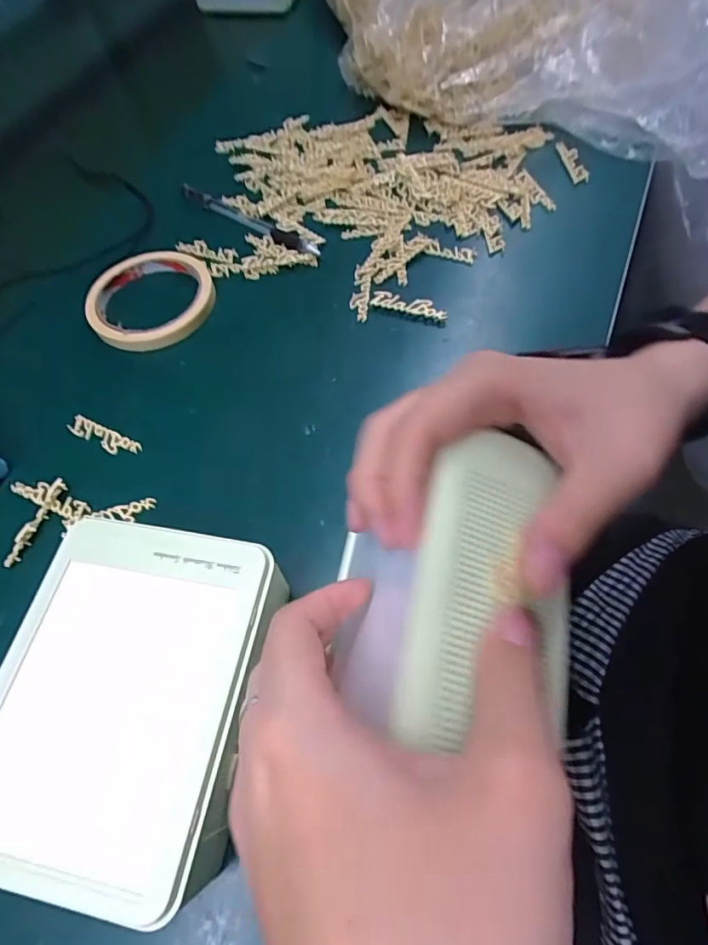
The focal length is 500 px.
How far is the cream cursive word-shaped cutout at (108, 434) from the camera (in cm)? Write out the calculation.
Edges: (73, 418), (141, 452)
Actual span across the view ≈ 5.0 cm
Apparent span = sqrt((141 - 73)^2 + (452 - 418)^2) = 76 px
Distance from the camera = focal length * actual span / apparent span = 500 * 5.0 / 76 = 32.9 cm
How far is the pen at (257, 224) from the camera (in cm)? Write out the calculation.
Edges: (181, 190), (320, 253)
Actual span across the view ≈ 12.8 cm
Apparent span = sqrt((320 - 181)^2 + (253 - 190)^2) = 153 px
Distance from the camera = focal length * actual span / apparent span = 500 * 12.8 / 153 = 41.8 cm
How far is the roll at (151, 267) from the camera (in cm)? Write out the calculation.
Edges: (84, 302), (214, 301)
Actual span across the view ≈ 9.8 cm
Apparent span = sqrt((214 - 84)^2 + (302 - 301)^2) = 130 px
Distance from the camera = focal length * actual span / apparent span = 500 * 9.8 / 130 = 37.7 cm
